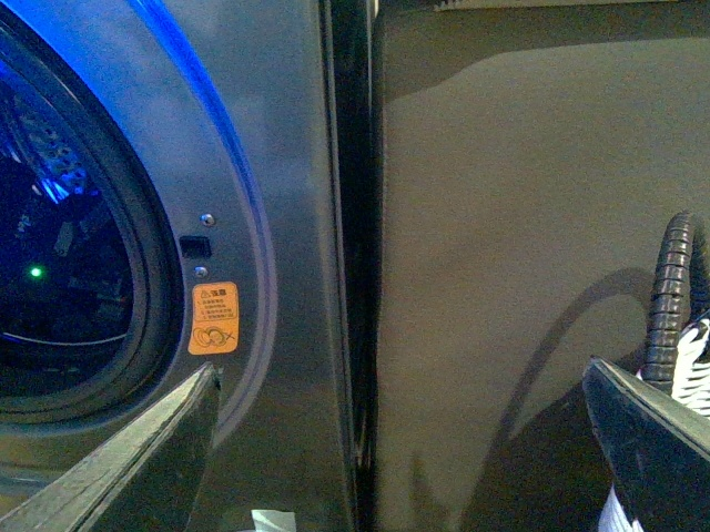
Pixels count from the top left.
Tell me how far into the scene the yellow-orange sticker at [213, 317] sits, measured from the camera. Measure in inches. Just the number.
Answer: 12.0
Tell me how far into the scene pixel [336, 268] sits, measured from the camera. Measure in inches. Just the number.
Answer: 11.3
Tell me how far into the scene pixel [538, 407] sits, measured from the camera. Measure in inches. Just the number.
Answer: 13.0
